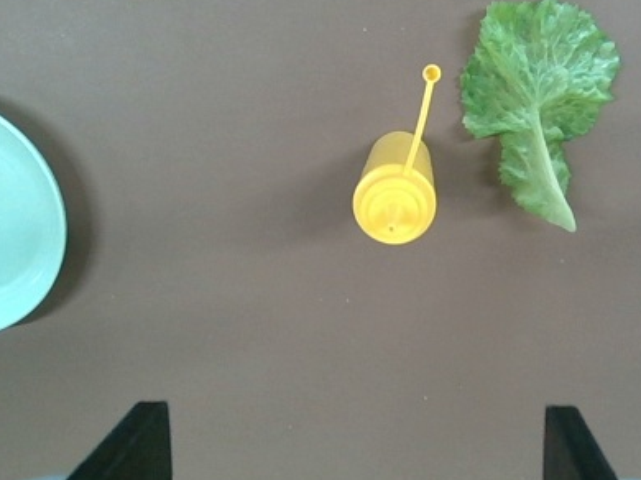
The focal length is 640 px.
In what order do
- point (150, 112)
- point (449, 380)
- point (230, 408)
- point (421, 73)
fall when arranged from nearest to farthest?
point (421, 73)
point (150, 112)
point (449, 380)
point (230, 408)

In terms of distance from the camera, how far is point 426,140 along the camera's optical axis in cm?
48.3

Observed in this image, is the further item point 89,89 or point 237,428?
point 237,428

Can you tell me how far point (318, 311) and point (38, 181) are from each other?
0.242m

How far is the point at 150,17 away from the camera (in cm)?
48.4

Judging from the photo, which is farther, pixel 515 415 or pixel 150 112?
pixel 515 415

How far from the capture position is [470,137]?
47.7 centimetres

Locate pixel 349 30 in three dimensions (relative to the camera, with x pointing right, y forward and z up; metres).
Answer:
(0.021, 0.466, 0.156)

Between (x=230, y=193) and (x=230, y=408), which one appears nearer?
(x=230, y=193)

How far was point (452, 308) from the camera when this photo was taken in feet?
1.708

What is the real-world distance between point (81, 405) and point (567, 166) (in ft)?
1.510

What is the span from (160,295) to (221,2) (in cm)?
24.2

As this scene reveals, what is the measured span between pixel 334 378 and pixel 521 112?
0.271 metres

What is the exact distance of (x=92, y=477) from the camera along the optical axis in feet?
0.416

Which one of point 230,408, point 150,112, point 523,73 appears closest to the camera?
point 523,73

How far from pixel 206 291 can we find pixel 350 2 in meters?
0.260

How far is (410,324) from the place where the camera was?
53.0cm

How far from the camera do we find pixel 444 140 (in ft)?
1.579

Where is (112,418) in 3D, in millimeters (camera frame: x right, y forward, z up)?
(-179, 595, -154)

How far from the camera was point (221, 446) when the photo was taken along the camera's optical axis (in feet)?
1.933

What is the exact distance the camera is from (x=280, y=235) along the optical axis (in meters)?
0.522

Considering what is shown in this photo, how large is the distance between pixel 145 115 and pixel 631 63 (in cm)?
37.5

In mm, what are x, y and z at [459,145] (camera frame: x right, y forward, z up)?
(107, 480, 73)
